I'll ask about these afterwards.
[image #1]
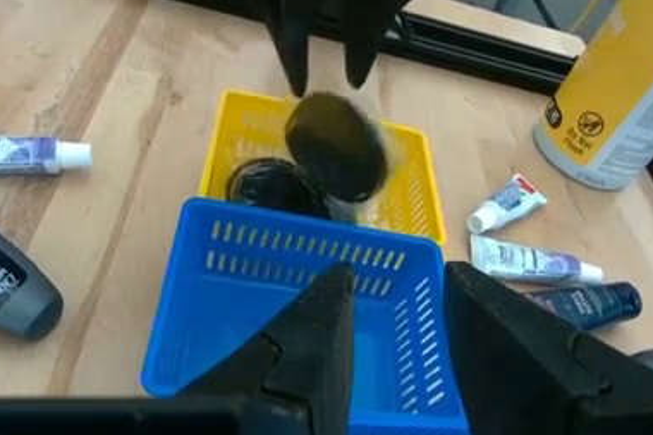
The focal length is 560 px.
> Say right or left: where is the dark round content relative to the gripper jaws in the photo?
Left.
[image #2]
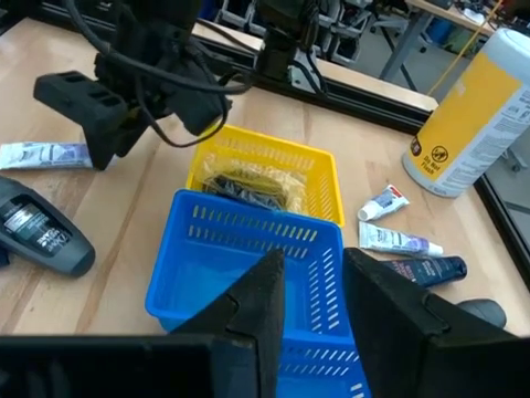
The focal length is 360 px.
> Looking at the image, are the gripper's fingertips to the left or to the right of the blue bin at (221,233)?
Right.
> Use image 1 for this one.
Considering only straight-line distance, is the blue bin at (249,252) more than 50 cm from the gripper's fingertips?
Nope.
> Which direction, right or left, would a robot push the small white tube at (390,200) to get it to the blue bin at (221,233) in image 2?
Left.
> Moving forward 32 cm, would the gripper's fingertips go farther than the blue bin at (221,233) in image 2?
Yep.
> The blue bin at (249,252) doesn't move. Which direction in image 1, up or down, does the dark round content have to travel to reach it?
Down.
